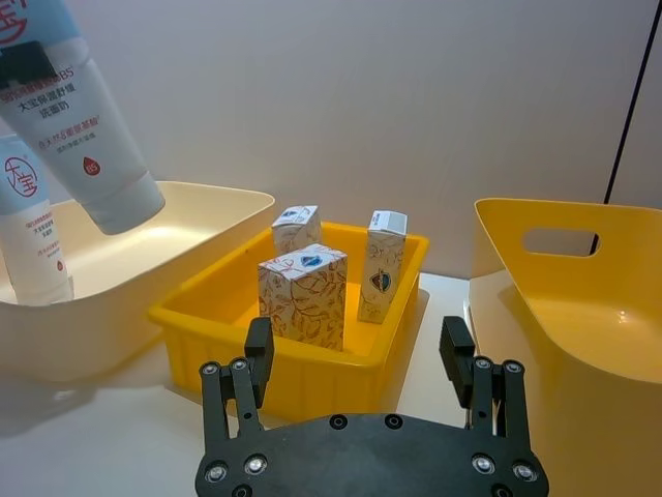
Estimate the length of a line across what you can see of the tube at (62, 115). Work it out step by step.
Physical size ~ 5.6 cm
Edge pixels: (20, 136), (108, 93)
Size in pixels = sqrt((108 - 20)**2 + (136 - 93)**2) = 98 px
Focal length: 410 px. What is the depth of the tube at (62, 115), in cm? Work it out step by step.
Depth = focal length * physical size / size in pixels = 410 * 5.6 / 98 = 23.4 cm
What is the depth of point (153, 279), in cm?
34.5
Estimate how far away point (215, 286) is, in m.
0.366
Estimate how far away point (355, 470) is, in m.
0.106
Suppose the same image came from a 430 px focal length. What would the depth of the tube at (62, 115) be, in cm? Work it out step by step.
Depth = focal length * physical size / size in pixels = 430 * 5.6 / 98 = 24.6 cm
